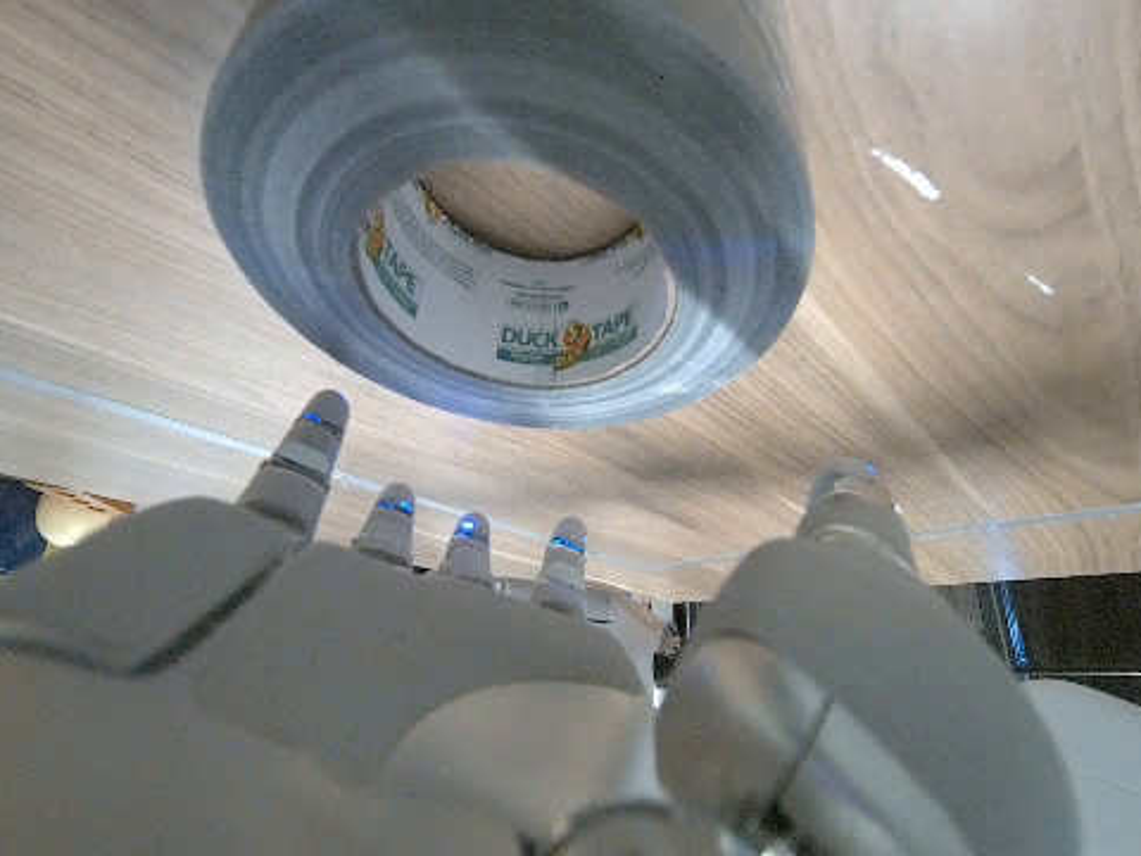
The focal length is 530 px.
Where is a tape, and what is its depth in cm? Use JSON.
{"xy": [621, 93], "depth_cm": 8.9}
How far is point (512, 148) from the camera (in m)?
0.099
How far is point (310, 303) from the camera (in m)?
0.142
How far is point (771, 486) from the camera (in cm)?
37.0
